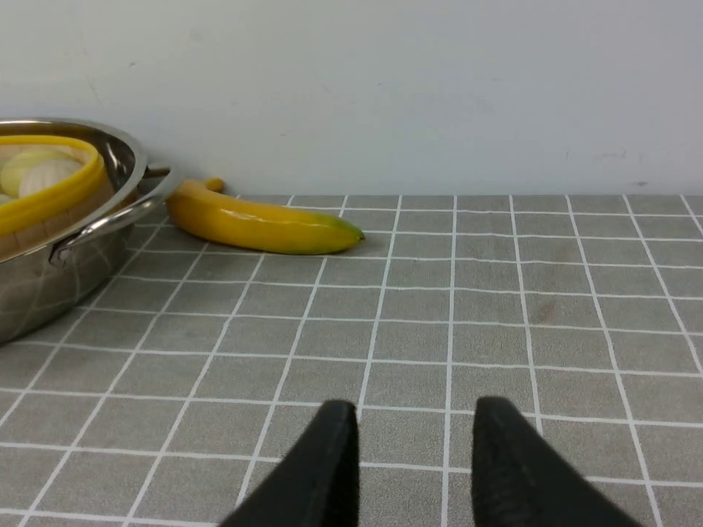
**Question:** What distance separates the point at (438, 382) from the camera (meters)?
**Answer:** It's about 0.377 m away.

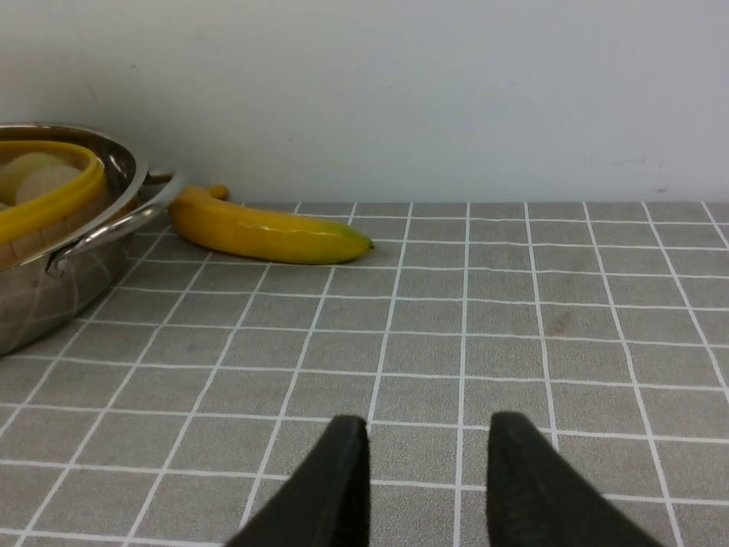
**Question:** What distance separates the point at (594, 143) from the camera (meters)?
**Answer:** It's about 0.554 m away.

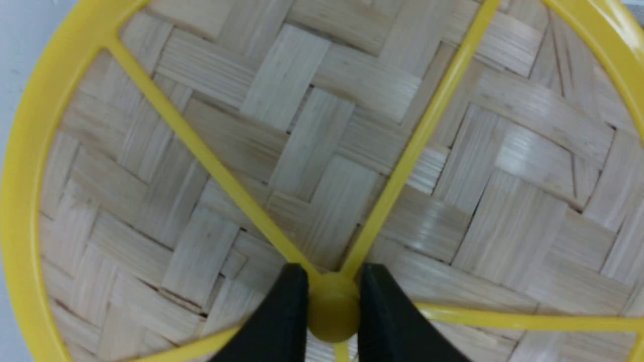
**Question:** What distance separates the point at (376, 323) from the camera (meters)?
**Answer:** It's about 0.092 m away.

